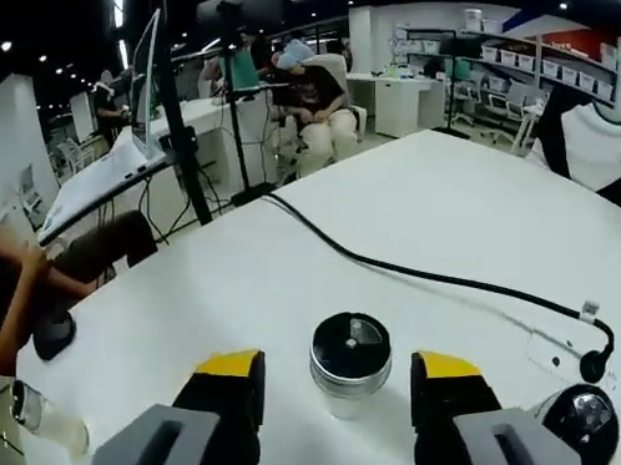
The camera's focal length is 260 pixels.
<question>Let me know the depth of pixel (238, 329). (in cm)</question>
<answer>35.0 cm.</answer>
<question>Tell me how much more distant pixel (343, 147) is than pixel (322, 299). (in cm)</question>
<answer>155.1 cm.</answer>
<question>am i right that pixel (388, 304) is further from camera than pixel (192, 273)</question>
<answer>No.</answer>
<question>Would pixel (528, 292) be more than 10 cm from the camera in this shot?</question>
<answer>Yes.</answer>
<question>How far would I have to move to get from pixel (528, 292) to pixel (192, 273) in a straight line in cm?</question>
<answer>61.2 cm.</answer>
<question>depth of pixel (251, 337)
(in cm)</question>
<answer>33.8 cm.</answer>
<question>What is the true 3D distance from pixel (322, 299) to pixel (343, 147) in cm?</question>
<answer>174.1 cm.</answer>
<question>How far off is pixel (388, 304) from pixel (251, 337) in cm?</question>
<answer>20.4 cm.</answer>
